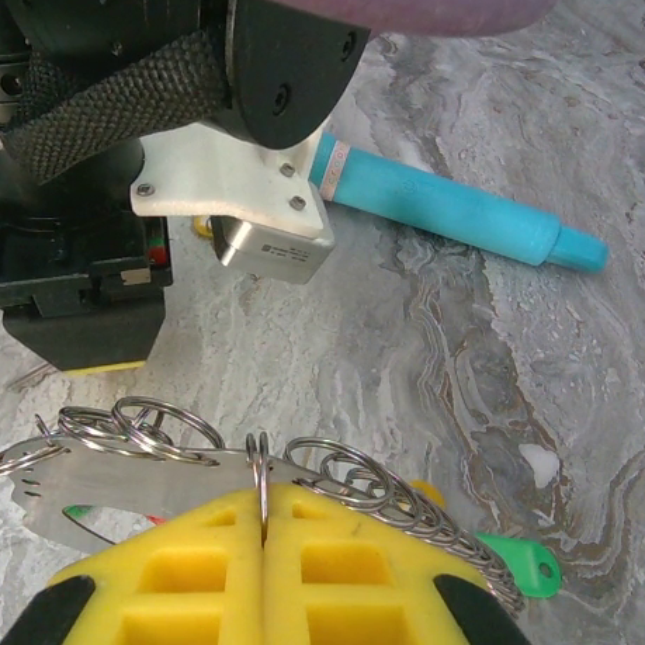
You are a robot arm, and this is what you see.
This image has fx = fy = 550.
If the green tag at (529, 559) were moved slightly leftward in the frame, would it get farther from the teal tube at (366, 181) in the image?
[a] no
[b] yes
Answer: [a] no
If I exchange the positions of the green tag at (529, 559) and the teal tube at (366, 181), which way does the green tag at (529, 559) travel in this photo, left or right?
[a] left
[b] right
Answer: [a] left
